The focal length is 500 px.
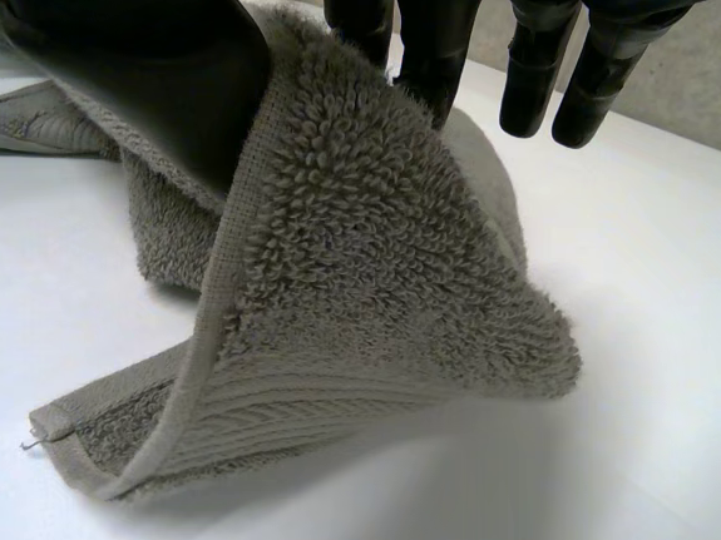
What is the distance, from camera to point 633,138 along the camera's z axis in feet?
1.79

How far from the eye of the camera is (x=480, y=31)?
2.329ft

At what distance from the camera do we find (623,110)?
609 mm

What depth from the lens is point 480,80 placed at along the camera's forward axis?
64.8 cm

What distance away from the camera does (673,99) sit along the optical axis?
0.57m

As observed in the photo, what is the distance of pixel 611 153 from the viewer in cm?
51.0

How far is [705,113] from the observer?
553mm
